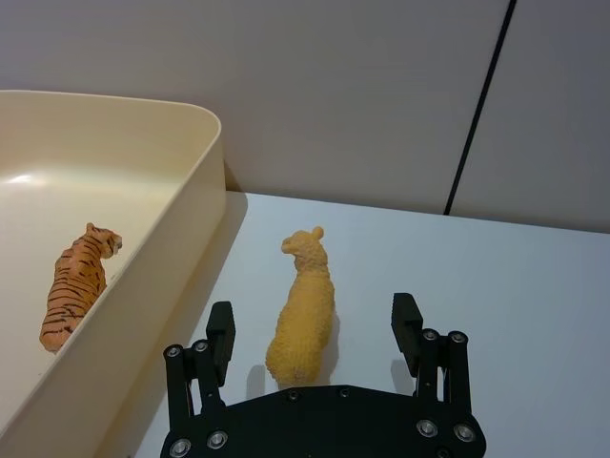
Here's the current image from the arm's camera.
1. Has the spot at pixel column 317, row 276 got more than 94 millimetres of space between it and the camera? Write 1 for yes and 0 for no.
1
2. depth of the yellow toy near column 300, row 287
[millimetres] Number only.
200
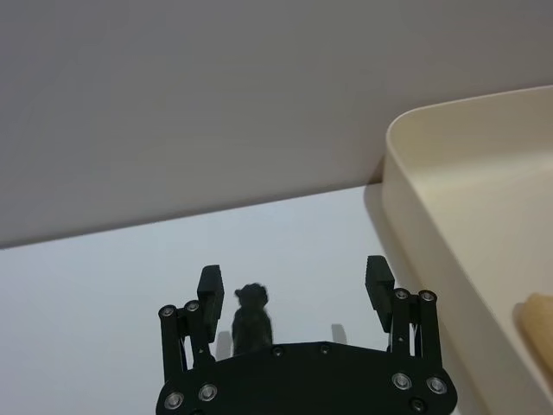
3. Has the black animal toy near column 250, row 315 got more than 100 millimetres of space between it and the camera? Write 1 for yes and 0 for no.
1
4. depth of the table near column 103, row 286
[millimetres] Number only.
271
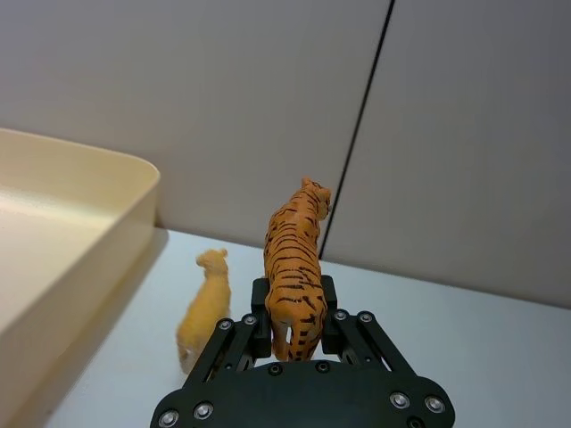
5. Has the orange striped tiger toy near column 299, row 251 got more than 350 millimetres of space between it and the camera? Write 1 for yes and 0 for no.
0
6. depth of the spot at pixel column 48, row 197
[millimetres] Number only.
388
